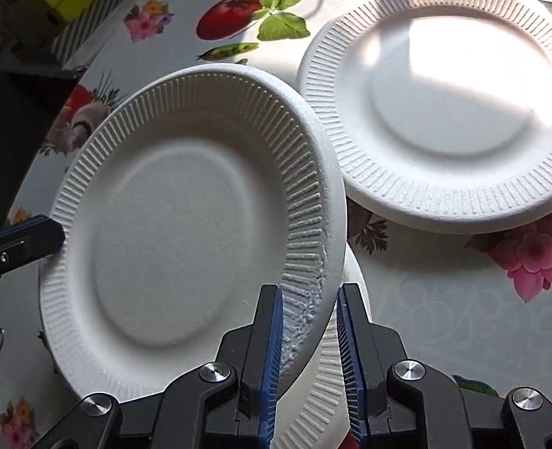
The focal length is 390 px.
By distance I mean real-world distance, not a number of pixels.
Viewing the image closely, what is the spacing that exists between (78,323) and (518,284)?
0.210m

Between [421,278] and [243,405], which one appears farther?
[421,278]

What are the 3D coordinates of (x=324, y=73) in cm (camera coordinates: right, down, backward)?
(2.7, -8.7, -21.0)

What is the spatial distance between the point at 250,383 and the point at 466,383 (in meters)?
0.106

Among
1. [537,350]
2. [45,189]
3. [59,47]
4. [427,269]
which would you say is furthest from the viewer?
[59,47]

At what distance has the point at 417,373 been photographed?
0.077 m

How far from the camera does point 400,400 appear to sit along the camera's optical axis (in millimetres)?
74

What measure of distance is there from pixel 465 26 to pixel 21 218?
400mm

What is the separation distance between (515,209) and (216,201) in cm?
13.2

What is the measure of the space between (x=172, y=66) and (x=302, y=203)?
0.774ft

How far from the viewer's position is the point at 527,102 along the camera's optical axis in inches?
6.77

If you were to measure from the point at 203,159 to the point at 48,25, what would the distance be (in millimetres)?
471

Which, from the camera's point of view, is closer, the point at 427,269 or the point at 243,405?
the point at 243,405

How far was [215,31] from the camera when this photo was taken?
0.307 metres

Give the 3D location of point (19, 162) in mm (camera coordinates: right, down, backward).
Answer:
(-772, -168, -958)

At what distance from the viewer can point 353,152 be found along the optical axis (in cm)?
18.8

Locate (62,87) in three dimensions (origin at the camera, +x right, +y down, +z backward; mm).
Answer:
(-600, -363, -905)

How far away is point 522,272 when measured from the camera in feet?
0.473

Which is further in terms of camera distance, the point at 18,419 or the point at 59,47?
the point at 59,47

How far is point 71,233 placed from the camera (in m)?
0.197

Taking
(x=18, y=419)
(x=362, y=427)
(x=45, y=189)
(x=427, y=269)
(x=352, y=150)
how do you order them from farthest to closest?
(x=45, y=189)
(x=18, y=419)
(x=352, y=150)
(x=427, y=269)
(x=362, y=427)

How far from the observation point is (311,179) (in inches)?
5.43

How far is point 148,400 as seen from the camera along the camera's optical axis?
0.258 ft
